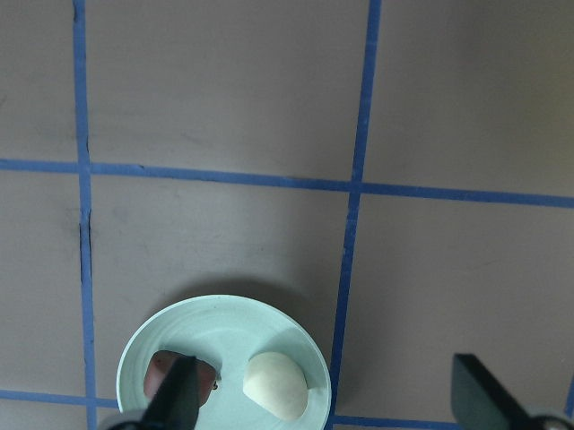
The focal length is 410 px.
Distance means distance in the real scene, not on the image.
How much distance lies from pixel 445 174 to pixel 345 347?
0.188 m

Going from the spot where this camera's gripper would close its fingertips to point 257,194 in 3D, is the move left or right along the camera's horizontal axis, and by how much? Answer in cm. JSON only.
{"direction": "left", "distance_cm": 4.1}

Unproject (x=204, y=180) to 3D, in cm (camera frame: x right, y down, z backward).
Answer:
(-7.7, -3.0, -36.7)

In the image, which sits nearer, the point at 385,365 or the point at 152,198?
the point at 152,198

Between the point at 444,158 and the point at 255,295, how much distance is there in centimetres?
21.1

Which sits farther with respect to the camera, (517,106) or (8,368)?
(8,368)

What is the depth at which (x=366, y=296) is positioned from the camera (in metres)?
0.390

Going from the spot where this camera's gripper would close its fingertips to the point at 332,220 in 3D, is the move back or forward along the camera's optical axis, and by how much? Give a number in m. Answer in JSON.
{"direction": "forward", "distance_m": 0.214}

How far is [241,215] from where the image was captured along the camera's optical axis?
14.73 inches

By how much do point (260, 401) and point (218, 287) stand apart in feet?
0.356

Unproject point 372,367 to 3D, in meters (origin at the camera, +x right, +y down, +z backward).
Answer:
(0.080, 0.151, -0.407)

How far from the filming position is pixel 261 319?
391 mm

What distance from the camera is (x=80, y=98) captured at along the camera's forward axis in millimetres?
353

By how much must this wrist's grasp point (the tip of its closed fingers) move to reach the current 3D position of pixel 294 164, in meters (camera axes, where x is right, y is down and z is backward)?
(-0.009, -0.102, -0.203)

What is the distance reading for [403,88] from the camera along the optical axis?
0.349 metres

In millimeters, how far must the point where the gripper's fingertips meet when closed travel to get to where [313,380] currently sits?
255

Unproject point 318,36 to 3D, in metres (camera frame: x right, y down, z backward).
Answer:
(0.023, -0.146, -0.341)

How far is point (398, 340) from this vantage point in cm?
40.0

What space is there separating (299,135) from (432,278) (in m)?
0.180

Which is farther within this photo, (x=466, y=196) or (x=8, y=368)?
(x=8, y=368)

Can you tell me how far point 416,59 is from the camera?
0.344 metres

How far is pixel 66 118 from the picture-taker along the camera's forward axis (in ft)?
1.171

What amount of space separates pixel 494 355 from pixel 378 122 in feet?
0.829

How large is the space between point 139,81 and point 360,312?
286mm

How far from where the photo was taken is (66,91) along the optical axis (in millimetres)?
352
